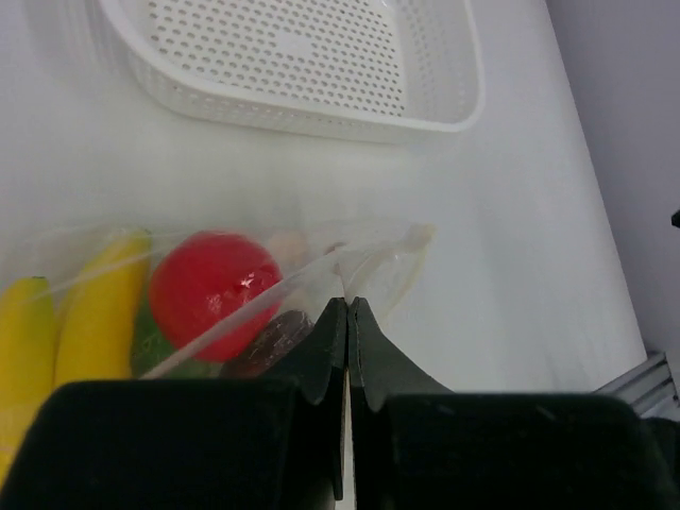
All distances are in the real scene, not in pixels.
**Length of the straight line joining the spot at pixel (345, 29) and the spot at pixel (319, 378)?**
467 mm

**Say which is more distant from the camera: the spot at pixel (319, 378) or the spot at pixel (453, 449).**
The spot at pixel (319, 378)

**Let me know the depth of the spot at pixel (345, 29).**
457 mm

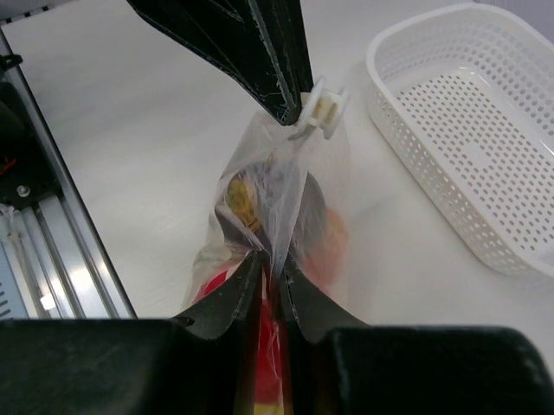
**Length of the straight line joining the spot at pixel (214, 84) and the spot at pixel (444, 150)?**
329 mm

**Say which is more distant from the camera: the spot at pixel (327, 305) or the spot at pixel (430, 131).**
The spot at pixel (430, 131)

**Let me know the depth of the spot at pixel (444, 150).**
446 mm

